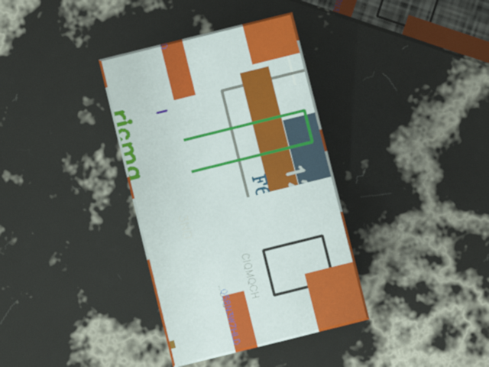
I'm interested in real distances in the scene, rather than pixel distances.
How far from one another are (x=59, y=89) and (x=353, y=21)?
12.3 cm

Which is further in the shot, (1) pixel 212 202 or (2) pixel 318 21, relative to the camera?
(2) pixel 318 21

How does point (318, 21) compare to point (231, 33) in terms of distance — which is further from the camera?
point (318, 21)

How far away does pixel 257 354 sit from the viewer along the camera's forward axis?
2.086 feet

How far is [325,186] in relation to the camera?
1.613 feet

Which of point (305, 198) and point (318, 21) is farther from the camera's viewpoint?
point (318, 21)

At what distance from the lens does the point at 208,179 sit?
492mm

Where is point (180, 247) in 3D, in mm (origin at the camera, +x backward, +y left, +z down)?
(-491, 20, 20)

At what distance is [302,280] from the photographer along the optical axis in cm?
49.0

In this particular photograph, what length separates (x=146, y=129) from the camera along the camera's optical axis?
1.619 feet

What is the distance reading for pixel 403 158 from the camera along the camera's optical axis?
642 mm

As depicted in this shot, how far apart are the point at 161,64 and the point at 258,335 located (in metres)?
0.09

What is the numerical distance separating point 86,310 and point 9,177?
0.205ft

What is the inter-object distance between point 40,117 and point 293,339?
0.448ft

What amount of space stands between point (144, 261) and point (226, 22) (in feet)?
0.34

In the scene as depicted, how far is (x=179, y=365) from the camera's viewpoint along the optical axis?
1.601ft

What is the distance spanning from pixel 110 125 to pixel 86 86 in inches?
0.74

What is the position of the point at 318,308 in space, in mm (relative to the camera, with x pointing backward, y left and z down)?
(-489, -23, 39)

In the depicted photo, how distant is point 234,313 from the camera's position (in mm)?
489

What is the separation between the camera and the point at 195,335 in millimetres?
488

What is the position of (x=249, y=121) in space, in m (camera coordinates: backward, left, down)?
(-0.493, -0.002, -0.019)
